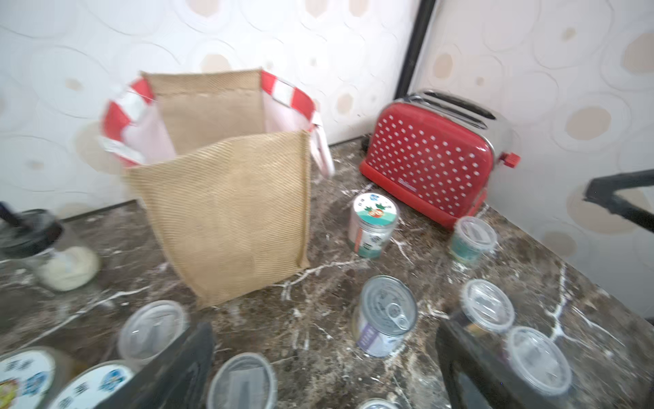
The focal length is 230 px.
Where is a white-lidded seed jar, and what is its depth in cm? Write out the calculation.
Location: (375, 212)
Endpoints: (357, 254), (382, 195)
Size in the image = √((382 - 357)² + (254 - 195)²) = 64 px
Actual size ≈ 11.3 cm
Distance from the camera = focal length · actual size / size in the image = 230 · 11.3 / 64 = 40.6 cm
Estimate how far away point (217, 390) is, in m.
0.24
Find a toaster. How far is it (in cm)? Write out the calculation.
Location: (439, 144)
Endpoints: (379, 115), (488, 180)
Size in the image = √((488 - 379)² + (180 - 115)²) = 127 px
Actual size ≈ 23.7 cm
Distance from the camera = focal length · actual size / size in the image = 230 · 23.7 / 127 = 42.9 cm
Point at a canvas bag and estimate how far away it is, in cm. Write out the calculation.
Location: (221, 178)
Endpoints: (147, 214), (319, 117)
Size in the image = √((319 - 147)² + (214 - 117)²) = 197 px
Actual size ≈ 20.9 cm
Distance from the camera = focal length · actual size / size in the image = 230 · 20.9 / 197 = 24.4 cm
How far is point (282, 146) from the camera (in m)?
0.26
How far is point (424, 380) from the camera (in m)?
0.31
